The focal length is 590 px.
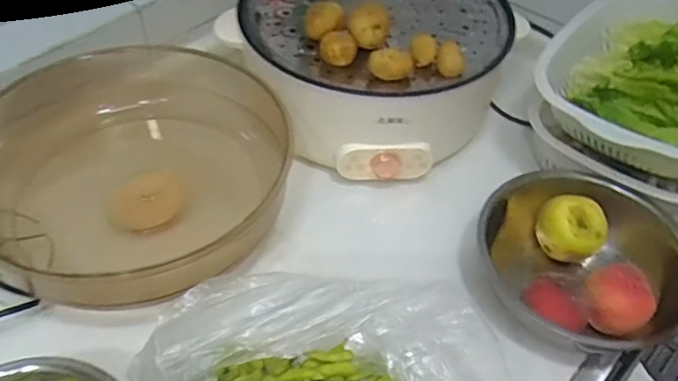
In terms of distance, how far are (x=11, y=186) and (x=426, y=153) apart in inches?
18.79

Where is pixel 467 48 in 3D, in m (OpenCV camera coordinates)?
(0.154, -0.170, 0.714)

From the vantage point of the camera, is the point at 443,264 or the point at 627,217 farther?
the point at 443,264

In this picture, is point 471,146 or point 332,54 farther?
point 471,146

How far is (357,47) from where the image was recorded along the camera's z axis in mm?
676

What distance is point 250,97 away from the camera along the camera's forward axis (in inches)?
30.83

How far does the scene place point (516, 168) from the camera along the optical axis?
2.547 ft

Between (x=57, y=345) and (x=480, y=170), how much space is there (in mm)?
553

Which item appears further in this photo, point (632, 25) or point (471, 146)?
point (471, 146)

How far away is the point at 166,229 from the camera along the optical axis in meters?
0.721

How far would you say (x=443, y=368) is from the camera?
522 mm

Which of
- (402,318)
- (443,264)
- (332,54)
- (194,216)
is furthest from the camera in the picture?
(443,264)

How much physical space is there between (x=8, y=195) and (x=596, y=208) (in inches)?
25.76

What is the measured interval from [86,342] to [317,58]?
1.337 ft

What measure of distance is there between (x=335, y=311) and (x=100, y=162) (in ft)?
1.190

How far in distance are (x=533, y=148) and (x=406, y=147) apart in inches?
7.45

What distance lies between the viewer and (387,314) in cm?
55.6

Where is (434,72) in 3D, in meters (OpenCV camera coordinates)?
(0.110, -0.136, 0.682)

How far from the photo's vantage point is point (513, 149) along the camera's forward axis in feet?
2.571

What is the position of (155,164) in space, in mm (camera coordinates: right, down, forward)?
(-225, -32, 718)

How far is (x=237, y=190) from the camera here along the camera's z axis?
74.2 centimetres

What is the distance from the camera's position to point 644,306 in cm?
58.6

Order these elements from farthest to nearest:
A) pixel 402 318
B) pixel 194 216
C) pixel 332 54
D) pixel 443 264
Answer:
pixel 443 264 > pixel 194 216 > pixel 332 54 > pixel 402 318
